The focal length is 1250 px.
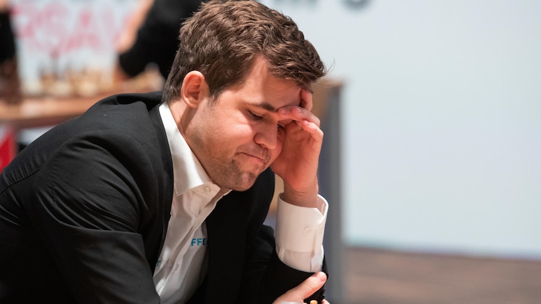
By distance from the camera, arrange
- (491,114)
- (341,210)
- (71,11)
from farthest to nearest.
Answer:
(71,11)
(491,114)
(341,210)

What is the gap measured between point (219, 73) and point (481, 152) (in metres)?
5.09

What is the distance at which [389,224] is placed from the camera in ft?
27.1

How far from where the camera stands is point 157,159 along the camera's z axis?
2768 mm

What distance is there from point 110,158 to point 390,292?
4802 mm

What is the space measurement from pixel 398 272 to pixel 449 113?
41.7 inches

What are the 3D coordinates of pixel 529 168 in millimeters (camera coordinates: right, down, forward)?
(1616, 102, 7773)

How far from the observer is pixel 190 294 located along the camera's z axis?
329cm

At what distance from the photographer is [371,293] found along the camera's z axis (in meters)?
7.19

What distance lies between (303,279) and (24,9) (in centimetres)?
662

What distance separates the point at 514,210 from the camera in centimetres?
786

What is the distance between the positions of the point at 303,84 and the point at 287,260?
529mm

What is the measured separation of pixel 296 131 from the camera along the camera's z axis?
11.1 feet

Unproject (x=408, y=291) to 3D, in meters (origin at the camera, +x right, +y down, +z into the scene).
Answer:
(0.81, 0.81, 7.26)

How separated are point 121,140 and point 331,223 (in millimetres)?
3729

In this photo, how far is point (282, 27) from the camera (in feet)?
9.79

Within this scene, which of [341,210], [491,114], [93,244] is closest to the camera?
[93,244]

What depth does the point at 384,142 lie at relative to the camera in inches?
319

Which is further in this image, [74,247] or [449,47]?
[449,47]

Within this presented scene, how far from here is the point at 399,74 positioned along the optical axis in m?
8.02

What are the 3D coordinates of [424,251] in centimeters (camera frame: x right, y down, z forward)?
(102, 66, 824)

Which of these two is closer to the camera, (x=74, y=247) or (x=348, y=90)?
(x=74, y=247)

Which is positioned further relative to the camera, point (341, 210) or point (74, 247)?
point (341, 210)
